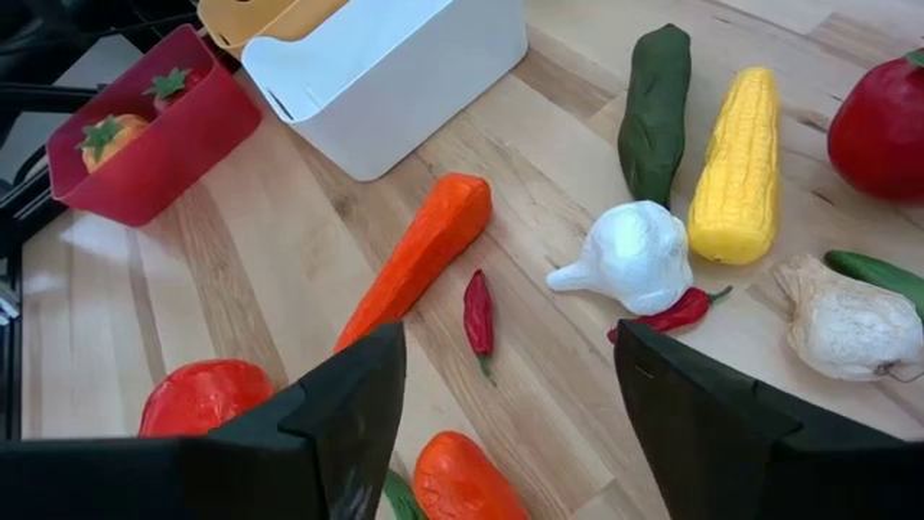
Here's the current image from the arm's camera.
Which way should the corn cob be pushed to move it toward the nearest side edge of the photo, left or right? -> right
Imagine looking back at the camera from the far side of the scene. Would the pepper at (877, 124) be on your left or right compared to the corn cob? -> left
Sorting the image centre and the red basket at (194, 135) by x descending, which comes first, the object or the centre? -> the centre
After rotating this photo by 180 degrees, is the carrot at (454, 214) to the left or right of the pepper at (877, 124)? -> right
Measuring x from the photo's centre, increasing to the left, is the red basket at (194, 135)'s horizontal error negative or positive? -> positive
